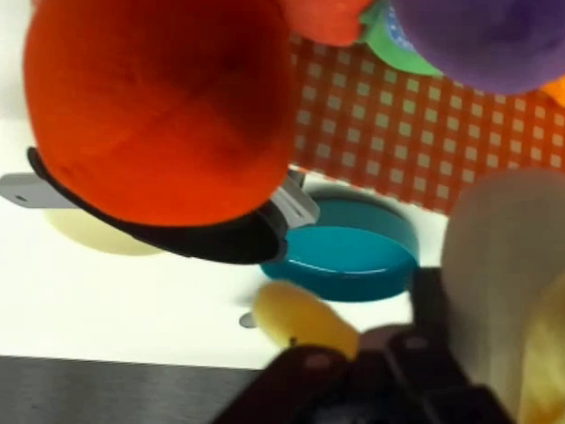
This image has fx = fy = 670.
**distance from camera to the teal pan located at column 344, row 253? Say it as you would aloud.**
Fifty-one centimetres.

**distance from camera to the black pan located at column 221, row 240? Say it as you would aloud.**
Thirty-six centimetres.

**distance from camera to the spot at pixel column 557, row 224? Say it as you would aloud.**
Fifteen centimetres.

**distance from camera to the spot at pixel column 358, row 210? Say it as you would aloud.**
Forty-six centimetres.

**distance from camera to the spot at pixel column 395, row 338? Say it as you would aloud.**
Twelve centimetres.

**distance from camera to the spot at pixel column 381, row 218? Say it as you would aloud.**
Forty-seven centimetres.

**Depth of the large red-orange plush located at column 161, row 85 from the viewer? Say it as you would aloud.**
Nineteen centimetres.

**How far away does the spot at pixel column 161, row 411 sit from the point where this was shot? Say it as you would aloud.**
One hundred twenty-three centimetres.

